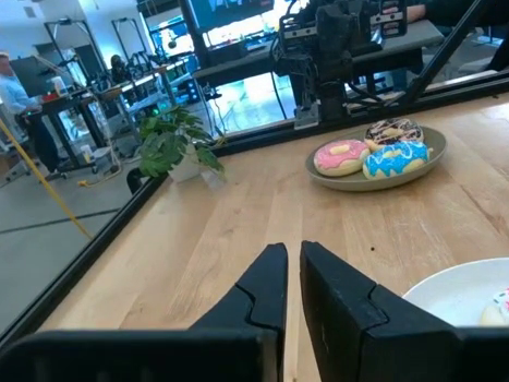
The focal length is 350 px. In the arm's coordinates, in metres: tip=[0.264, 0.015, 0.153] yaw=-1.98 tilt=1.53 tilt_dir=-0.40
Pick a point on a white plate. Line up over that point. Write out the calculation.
White plate: at (449, 289)
Spot straight below the gripper: below the picture
Gap right in the picture ≈ 0.102 m
Gap up in the picture ≈ 0.122 m
Picture right, in the arm's axes = (cos(yaw), sin(yaw)) = (cos(-1.98), sin(-1.98)) = (-0.398, -0.917)
Picture up, in the arm's axes = (-sin(yaw), cos(yaw)) = (0.917, -0.398)
Move = gap right * picture right + gap up * picture up = 0.102 * (-0.398, -0.917) + 0.122 * (0.917, -0.398) = (0.071, -0.142) m
Goal = tip + move = (0.264, 0.015) + (0.071, -0.142) = (0.335, -0.127) m
Length of the move = sqrt(0.071^2 + (-0.142)^2) = 0.159 m
Lined up before the move (within 0.02 m)? 0.159 >= 0.02, so no
